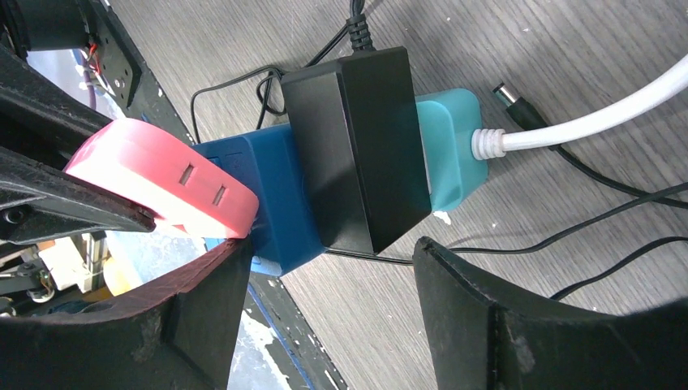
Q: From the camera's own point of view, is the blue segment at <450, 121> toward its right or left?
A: Right
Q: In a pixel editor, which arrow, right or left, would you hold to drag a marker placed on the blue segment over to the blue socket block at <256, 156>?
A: Left
